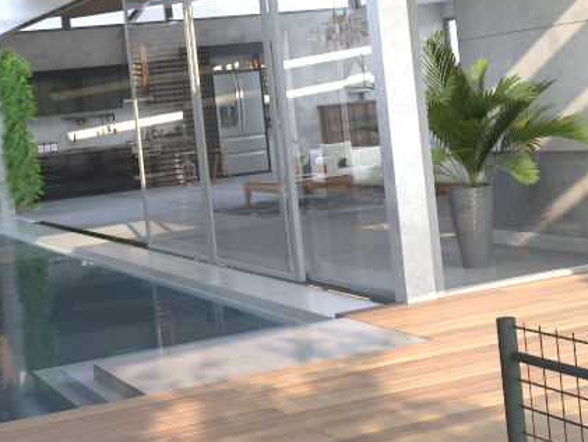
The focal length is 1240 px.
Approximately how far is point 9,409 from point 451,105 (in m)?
3.38

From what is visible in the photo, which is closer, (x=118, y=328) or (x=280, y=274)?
(x=118, y=328)

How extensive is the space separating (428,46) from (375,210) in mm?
1148

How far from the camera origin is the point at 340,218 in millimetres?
8736

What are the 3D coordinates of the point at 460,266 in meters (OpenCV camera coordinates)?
(1.06, 0.28, 8.03)

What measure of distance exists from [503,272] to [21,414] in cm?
340

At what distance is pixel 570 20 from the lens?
8.32 m

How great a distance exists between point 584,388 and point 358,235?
10.8ft

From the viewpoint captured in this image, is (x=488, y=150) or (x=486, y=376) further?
(x=488, y=150)

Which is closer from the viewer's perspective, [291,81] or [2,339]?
[2,339]

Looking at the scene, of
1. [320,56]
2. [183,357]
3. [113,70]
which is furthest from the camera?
[113,70]

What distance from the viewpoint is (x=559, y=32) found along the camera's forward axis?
8282 millimetres

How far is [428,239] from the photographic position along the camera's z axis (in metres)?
7.86

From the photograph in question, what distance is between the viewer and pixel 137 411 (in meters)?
5.70

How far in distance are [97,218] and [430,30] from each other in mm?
9780

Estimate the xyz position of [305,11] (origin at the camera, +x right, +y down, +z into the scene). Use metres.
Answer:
(0.08, -1.50, 8.80)

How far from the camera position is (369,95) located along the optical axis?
8.10m

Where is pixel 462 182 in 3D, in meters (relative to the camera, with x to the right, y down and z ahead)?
(1.08, -0.25, 8.02)

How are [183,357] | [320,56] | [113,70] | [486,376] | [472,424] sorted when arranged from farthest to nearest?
1. [113,70]
2. [320,56]
3. [183,357]
4. [486,376]
5. [472,424]

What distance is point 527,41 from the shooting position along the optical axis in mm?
8179

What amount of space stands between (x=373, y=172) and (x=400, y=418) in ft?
10.6

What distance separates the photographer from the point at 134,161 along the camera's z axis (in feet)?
72.8

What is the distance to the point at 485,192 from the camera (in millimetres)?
8092
